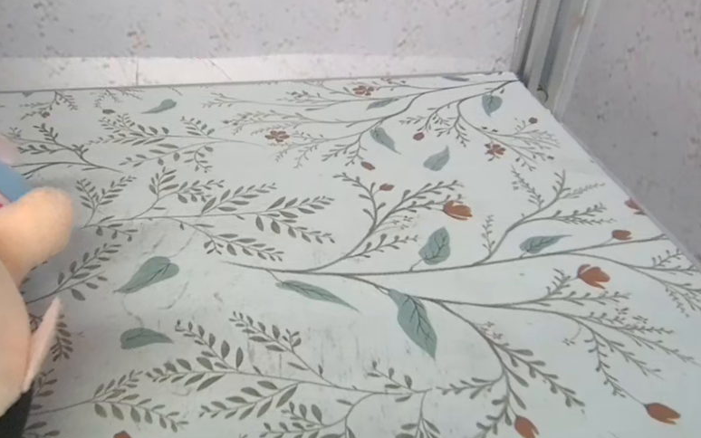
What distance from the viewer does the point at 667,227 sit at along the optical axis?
44.5 centimetres

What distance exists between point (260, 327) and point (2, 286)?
120 mm

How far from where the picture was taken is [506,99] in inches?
18.60

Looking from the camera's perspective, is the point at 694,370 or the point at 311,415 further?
the point at 694,370

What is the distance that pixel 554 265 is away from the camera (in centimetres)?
33.1

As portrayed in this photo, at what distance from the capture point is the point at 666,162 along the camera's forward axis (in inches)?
17.46

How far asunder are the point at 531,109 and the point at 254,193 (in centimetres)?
22.2

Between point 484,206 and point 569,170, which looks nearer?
point 484,206

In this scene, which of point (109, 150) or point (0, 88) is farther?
point (0, 88)

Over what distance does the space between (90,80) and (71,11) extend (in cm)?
5.3

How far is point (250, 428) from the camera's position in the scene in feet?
0.783

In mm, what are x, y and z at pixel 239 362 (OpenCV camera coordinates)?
(-50, 57, 262)

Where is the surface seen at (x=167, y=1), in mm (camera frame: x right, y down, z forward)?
(-151, -166, 469)

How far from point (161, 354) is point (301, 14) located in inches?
12.76

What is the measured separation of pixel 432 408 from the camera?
0.256 meters

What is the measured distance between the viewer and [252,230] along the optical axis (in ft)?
1.083

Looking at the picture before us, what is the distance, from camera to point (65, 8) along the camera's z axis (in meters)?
0.453

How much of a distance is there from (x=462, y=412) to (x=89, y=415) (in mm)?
149

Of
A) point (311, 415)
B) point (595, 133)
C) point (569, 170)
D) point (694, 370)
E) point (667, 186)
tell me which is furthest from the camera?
point (595, 133)

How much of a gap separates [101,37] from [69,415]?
1.098 ft

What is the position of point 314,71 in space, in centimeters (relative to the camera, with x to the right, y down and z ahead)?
(-3.4, -12.0, 51.9)

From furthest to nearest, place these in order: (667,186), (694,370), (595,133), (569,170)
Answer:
(595,133) → (667,186) → (569,170) → (694,370)

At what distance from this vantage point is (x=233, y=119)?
42.1 centimetres
